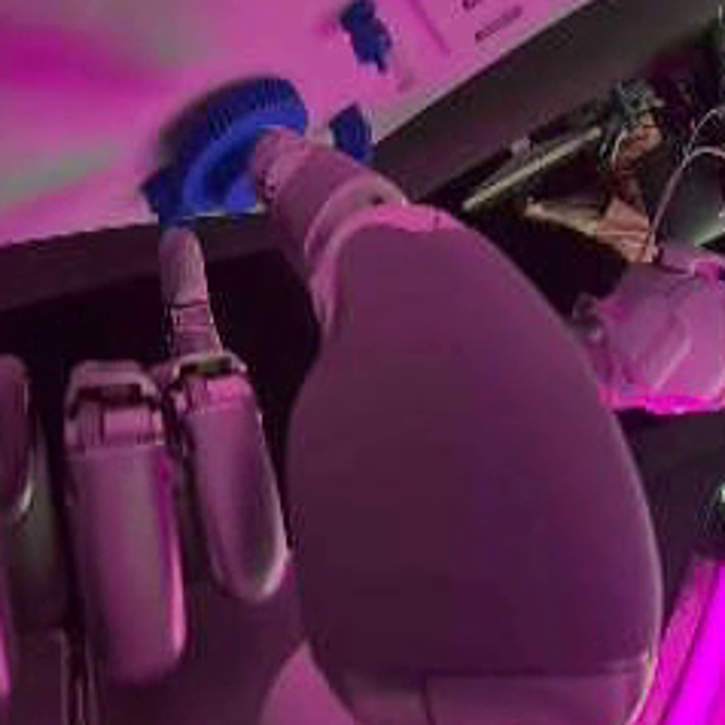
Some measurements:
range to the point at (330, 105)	7.3 in.
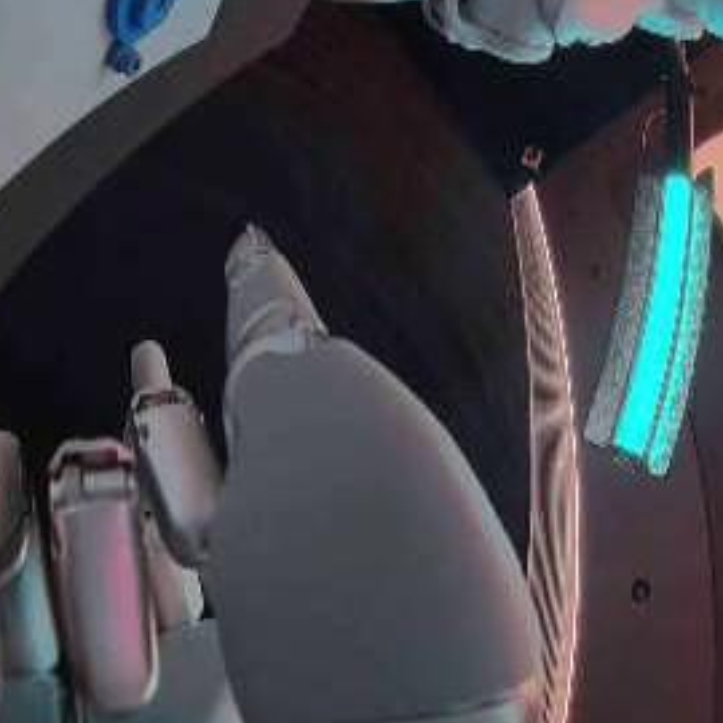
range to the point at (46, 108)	5.8 in.
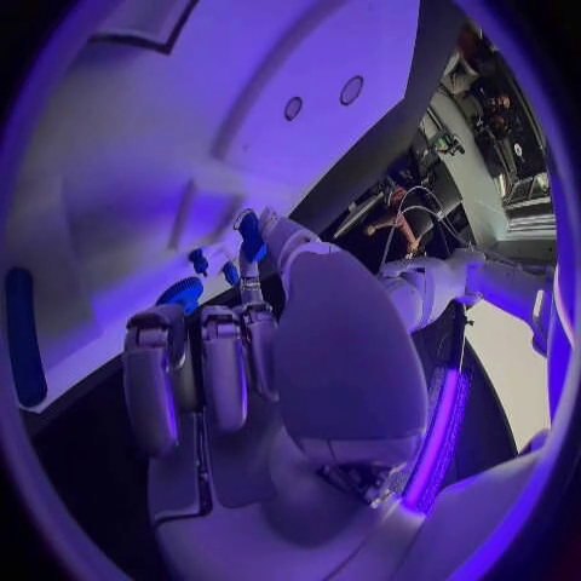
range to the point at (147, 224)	2.9 in.
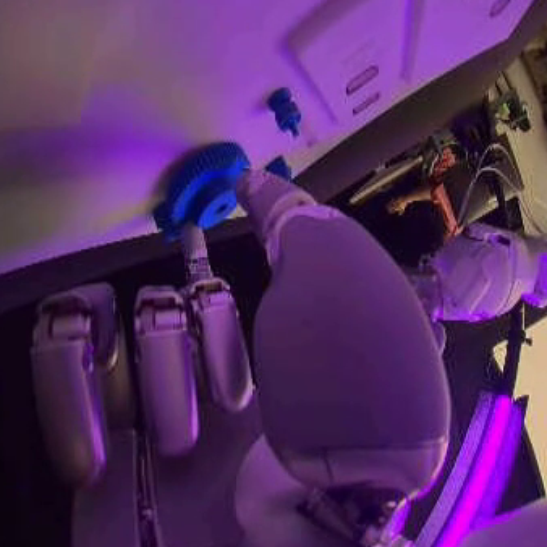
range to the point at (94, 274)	7.2 in.
